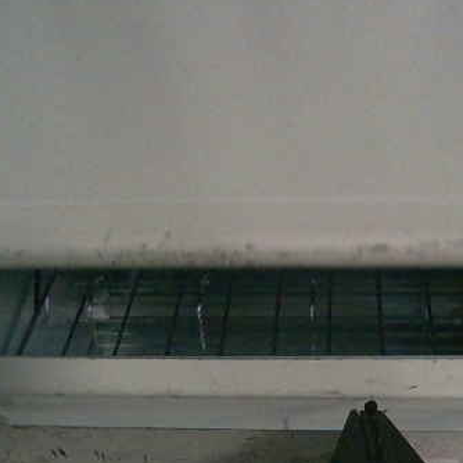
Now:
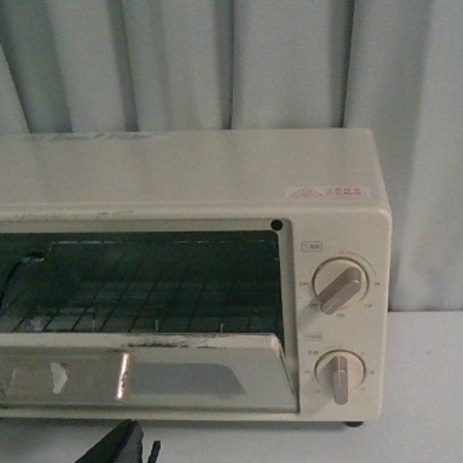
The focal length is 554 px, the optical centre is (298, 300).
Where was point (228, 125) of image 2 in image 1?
out of view
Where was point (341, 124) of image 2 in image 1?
out of view
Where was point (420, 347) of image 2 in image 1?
out of view
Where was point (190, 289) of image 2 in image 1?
hidden
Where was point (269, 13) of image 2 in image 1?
out of view
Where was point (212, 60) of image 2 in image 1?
out of view
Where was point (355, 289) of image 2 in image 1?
out of view
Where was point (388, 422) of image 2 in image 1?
out of view
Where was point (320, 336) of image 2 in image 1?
out of view
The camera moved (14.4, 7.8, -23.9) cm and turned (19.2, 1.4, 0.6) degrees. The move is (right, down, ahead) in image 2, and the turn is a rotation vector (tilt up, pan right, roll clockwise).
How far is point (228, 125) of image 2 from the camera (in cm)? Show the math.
Match in image 1: out of view, so can't triangulate
Estimated depth: about 50.5 cm
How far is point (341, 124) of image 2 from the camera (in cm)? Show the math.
Match in image 1: out of view, so can't triangulate
Estimated depth: about 49.5 cm
